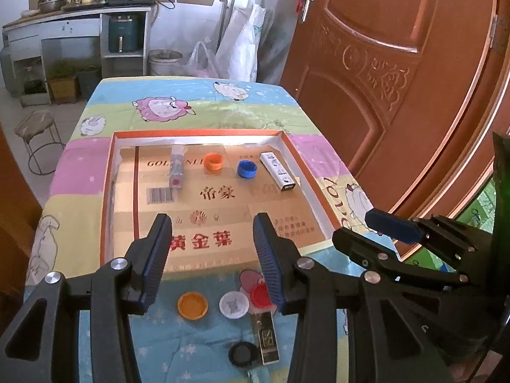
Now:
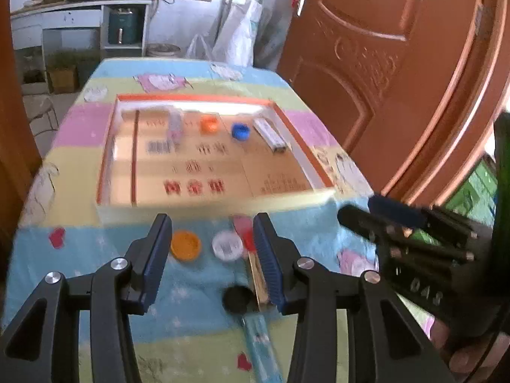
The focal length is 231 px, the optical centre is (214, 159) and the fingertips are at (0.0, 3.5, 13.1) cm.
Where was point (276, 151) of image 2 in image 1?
[284, 190]
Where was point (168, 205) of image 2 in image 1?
[174, 262]
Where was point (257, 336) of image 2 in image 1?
out of view
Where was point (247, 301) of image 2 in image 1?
[252, 357]
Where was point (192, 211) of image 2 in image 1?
[198, 268]
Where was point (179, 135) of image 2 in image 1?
[181, 179]
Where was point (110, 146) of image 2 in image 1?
[109, 195]
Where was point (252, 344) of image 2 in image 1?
out of view
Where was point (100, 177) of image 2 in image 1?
[102, 233]
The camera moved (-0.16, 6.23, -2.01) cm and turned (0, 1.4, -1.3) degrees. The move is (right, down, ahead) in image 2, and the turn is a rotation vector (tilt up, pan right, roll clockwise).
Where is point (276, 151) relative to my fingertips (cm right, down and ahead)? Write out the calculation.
Match in image 1: (284, 190)
Lens distortion: small
Without the rotation = (284, 190) rotated by (0, -1.4, 1.3) degrees = (277, 191)
Parallax in y = 191 - 151 = 40 px
Pixels from centre = 191 - 159 = 32 px
Depth = (focal length * move down - pixels from centre * move ahead) / parallax = (231 * 6.23 - 32 * (-2.01)) / 40 = (1439.13 - (-64.32)) / 40 = 1503.45 / 40 = 37.6 cm
Right of the camera: about 10.3 cm
Down from the camera: about -1.3 cm
Offset = (right, down, depth) - fingertips = (10.3, -1.3, 37.6) - (0.0, 3.5, 13.1) = (10.3, -4.8, 24.5) cm
Between the fingers? no
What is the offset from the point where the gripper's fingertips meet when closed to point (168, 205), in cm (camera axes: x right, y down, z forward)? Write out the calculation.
Match in image 1: (174, 262)
Lens distortion: too large to triangulate
Depth: about 22.2 cm
Right of the camera = (x - centre x) * depth / focal length = (168 - 214) * 22.2 / 231 = -4.4 cm
Down from the camera = (y - centre y) * depth / focal length = (205 - 159) * 22.2 / 231 = 4.4 cm
Offset = (right, down, depth) - fingertips = (-4.4, 4.4, 22.2) - (0.0, 3.5, 13.1) = (-4.4, 0.9, 9.1) cm
Between the fingers? no
